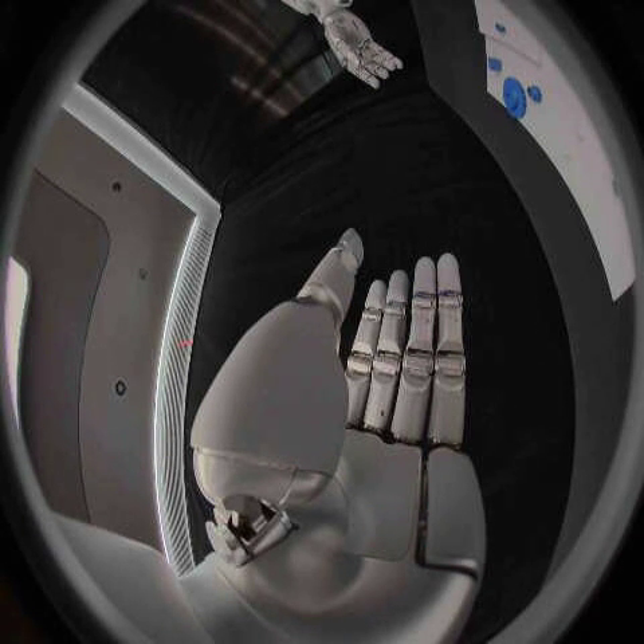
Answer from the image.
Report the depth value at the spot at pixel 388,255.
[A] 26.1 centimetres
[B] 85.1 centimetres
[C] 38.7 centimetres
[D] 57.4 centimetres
D
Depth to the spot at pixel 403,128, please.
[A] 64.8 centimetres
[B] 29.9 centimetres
A
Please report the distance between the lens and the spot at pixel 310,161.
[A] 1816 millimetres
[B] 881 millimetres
B
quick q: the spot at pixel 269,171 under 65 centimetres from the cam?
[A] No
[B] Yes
A
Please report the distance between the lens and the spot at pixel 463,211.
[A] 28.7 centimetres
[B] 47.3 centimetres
B
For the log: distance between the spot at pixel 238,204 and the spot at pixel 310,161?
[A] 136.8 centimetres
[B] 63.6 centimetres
B
